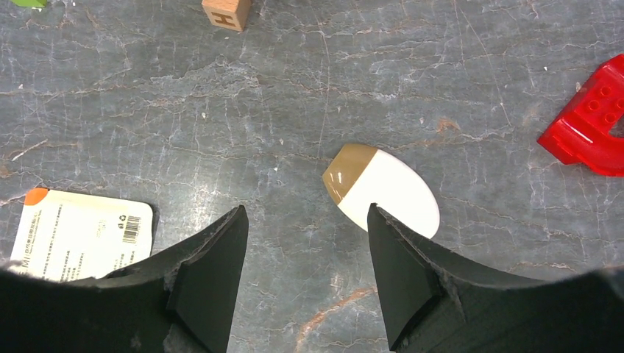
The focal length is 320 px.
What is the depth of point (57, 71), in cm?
28.5
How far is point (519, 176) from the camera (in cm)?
27.0
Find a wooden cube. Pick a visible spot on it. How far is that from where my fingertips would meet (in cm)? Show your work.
Where the fingertips would meet: pixel (307, 213), depth ~ 15.0 cm
Wooden cube: pixel (228, 20), depth ~ 27.3 cm
Forward = object depth - fingertip depth = 27.3 - 15.0 = 12.3 cm
Right of the fingertips ~ -6.9 cm
Down from the fingertips ~ -15.3 cm
Distance = sqrt(forward**2 + right**2 + down**2) = sqrt(12.3**2 + (-6.9)**2 + (-15.3)**2) = 20.8 cm
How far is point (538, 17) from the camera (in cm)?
28.6
